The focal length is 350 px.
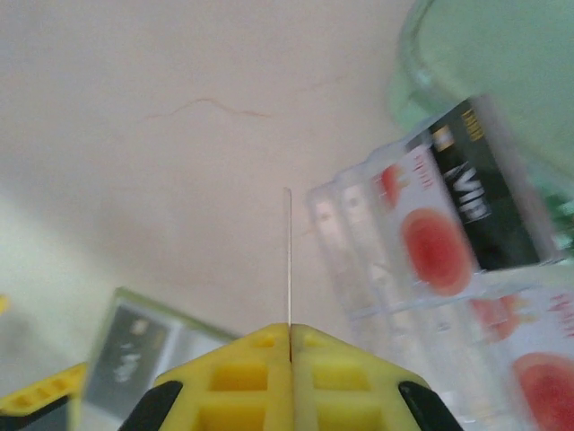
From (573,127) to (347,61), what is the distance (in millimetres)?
174

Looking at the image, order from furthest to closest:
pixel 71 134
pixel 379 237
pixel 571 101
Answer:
1. pixel 71 134
2. pixel 379 237
3. pixel 571 101

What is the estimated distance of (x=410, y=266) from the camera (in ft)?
0.73

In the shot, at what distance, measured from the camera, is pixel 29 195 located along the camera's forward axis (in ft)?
1.12

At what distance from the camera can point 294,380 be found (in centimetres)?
6.4

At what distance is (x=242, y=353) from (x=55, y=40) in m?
0.42

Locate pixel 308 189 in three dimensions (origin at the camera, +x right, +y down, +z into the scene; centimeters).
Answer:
(1.9, -2.2, 29.6)

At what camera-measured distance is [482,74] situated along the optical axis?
0.20 metres

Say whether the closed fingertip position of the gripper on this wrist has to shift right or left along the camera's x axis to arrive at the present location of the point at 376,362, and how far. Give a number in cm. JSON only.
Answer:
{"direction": "right", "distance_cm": 1.7}

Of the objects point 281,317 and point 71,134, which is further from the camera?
point 71,134

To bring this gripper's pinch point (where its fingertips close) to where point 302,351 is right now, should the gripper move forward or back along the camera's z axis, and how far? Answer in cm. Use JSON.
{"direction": "back", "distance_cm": 1.9}

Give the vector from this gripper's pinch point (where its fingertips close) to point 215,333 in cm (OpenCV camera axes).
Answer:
(-5.9, 6.4, 19.8)

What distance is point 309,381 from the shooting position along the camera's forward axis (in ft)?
0.21

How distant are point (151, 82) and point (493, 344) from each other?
0.34 meters

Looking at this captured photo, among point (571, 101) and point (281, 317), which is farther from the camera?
point (281, 317)

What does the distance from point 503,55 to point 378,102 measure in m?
0.10

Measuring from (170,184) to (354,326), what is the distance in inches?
7.86

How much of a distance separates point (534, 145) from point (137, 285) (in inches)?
12.22

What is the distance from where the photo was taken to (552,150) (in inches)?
7.53

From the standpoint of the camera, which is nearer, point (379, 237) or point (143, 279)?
point (379, 237)

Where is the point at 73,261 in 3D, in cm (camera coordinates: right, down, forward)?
(-19.6, 4.3, 32.5)

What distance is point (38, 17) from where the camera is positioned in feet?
1.21

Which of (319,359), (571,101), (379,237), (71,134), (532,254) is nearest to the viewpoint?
(319,359)

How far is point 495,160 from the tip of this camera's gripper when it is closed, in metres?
0.14

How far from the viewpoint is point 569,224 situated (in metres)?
0.20

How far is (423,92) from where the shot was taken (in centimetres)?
21.3

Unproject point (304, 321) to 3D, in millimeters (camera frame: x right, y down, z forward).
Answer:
(15, 85, 283)
